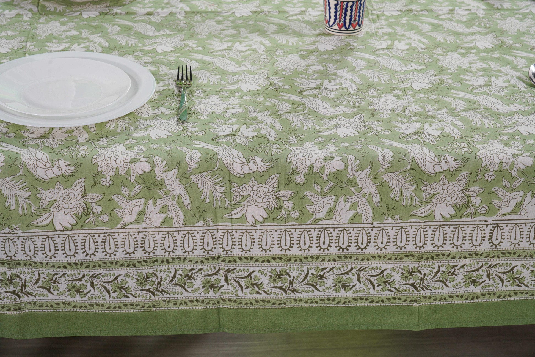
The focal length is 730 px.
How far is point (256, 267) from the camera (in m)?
1.13
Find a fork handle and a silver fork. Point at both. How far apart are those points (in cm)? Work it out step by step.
Fork handle: pixel (183, 106), depth ≈ 111.6 cm
Silver fork: pixel (184, 84), depth ≈ 117.7 cm
Gap in the image plane ≈ 4.1 cm
Depth gap = 117.7 − 111.6 = 6.1 cm
Total distance = √(gap in the image plane² + depth gap²) = √(4.1² + 6.1²) = 7.3 cm
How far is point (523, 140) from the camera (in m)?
1.08
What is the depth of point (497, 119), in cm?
111.7
